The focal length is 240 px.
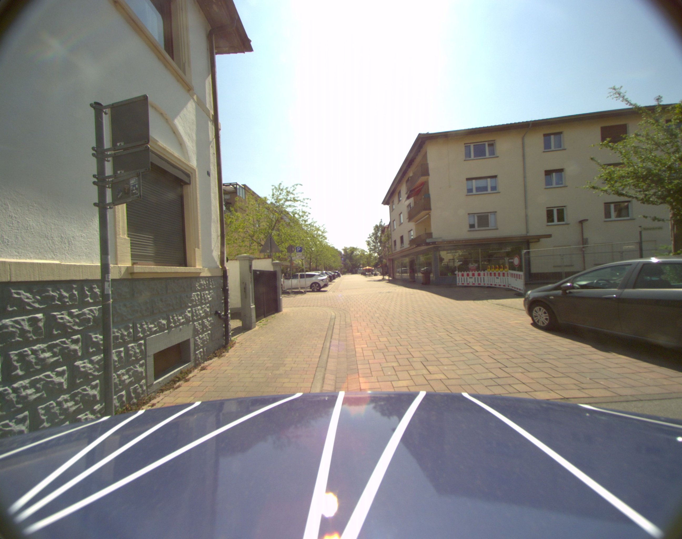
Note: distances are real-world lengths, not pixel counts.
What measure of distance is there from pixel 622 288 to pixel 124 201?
261 inches

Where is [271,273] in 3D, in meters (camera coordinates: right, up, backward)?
(-2.67, -0.03, -8.97)

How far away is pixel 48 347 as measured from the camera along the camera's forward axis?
1.96m

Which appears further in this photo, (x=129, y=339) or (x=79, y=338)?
(x=129, y=339)

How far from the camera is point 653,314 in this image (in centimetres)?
338

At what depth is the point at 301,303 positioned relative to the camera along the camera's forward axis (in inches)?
497

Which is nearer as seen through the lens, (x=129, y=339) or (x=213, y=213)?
(x=129, y=339)

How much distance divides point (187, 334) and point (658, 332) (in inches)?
266

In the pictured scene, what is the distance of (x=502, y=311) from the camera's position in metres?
8.19

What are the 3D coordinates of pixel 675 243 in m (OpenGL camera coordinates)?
(9.17, 0.80, -6.60)

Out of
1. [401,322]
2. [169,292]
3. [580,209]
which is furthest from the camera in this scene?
[580,209]

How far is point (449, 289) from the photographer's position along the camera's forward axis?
16326 millimetres

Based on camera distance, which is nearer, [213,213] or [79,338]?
[79,338]

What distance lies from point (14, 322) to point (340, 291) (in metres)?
18.1

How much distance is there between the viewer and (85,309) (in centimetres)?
200

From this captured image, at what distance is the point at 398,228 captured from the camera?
1235 inches

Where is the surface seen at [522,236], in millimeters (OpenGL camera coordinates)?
(13927, 2743, -18456)

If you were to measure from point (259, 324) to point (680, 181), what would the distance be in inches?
414

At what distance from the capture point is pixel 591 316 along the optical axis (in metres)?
4.21

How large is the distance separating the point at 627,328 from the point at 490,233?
1722 cm

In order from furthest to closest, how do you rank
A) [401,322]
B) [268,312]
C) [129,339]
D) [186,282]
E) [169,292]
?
[268,312] > [401,322] > [186,282] > [169,292] > [129,339]

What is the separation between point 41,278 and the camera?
1973mm

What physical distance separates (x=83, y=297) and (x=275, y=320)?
6.06 meters
